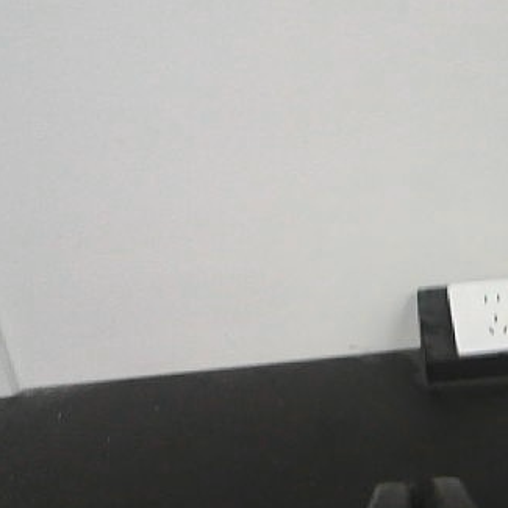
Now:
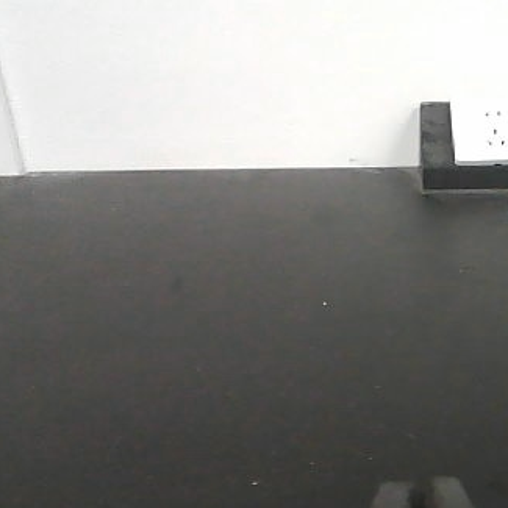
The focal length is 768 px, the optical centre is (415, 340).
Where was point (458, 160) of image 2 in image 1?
[461, 351]
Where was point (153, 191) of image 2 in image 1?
[150, 408]
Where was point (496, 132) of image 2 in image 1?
[497, 318]
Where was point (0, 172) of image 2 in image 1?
out of view
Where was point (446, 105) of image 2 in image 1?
[443, 291]
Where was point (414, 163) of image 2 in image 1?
[416, 344]
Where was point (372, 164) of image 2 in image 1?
[373, 349]
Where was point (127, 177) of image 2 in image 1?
[123, 389]
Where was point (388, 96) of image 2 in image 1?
[384, 284]
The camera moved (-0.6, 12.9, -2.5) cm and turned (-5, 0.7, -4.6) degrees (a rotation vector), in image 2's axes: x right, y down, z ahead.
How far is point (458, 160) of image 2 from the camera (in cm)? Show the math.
Same point in image 1: (461, 351)
Lens distortion: small
With the camera's turn undone = (461, 351) rotated by (5, -0.7, 4.6) degrees = (453, 287)
Disparity in y = 287 - 160 = 127 px
Pixels from centre = 287 - 340 = -53 px
Depth = (focal length * move down - pixels from centre * move ahead) / disparity = (768 * 12.9 - (-53) * (-2.5)) / 127 = (9907.2 - 132.5) / 127 = 9774.7 / 127 = 77.0 cm
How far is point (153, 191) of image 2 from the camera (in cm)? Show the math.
Same point in image 1: (150, 408)
Lens distortion: small
With the camera's turn undone = (150, 408) rotated by (5, -0.7, 4.6) degrees = (138, 319)
Disparity in y = 319 - 191 = 128 px
Pixels from centre = 319 - 340 = -21 px
Depth = (focal length * move down - pixels from centre * move ahead) / disparity = (768 * 12.9 - (-21) * (-2.5)) / 128 = (9907.2 - 52.5) / 128 = 9854.7 / 128 = 77.0 cm
